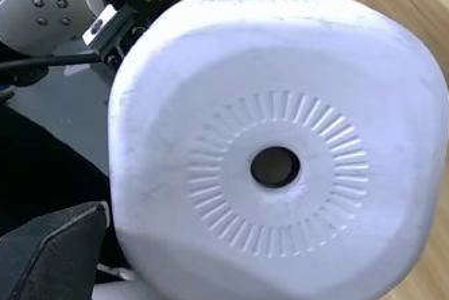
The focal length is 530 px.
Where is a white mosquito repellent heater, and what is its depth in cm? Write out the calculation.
Position in the image: (279, 114)
Opposite edges: (111, 172), (441, 172)
Size in the image = 441 - 111 = 330 px
Physical size ≈ 5.9 cm
Depth = focal length · physical size / size in the image = 530 · 5.9 / 330 = 9.5 cm
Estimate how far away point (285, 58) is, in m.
0.089
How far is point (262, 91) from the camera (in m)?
0.089
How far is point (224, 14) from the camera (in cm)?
8.9
